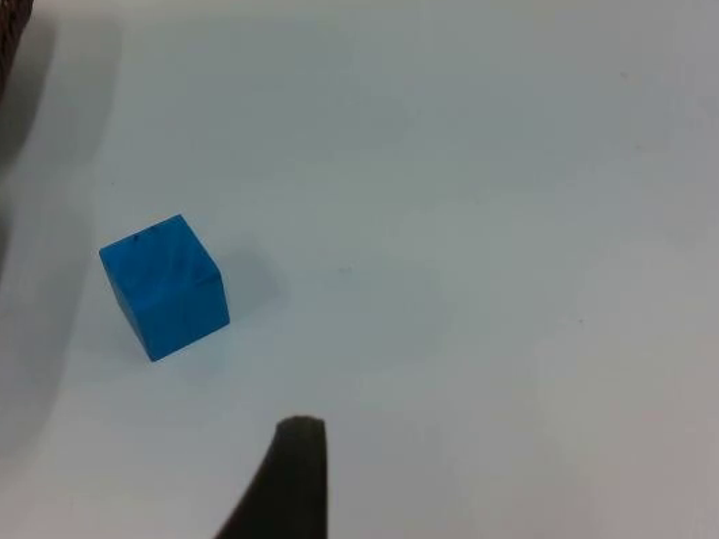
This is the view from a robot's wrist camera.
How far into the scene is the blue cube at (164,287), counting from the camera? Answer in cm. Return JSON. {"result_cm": 42.4}
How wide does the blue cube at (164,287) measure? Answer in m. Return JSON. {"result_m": 0.052}
